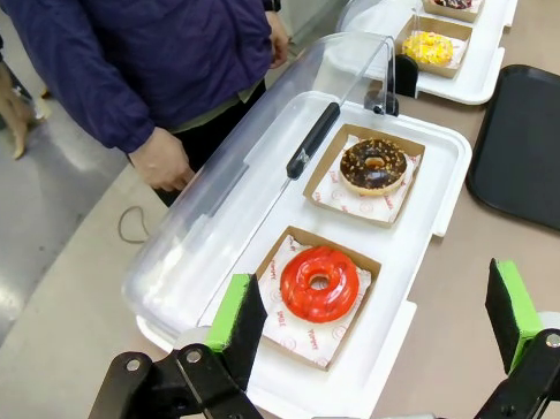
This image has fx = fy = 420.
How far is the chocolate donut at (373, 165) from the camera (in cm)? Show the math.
Physical size ≈ 9.1 cm
Opposite edges: (340, 166), (406, 166)
Size in the image = 406 - 340 = 66 px
Depth = focal length × physical size / size in the image = 420 × 9.1 / 66 = 57.9 cm
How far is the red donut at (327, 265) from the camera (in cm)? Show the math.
Physical size ≈ 8.8 cm
Opposite edges: (281, 284), (358, 284)
Size in the image = 358 - 281 = 77 px
Depth = focal length × physical size / size in the image = 420 × 8.8 / 77 = 48.0 cm
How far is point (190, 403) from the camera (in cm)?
9.1
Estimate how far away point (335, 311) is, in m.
0.443
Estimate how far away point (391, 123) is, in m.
0.643
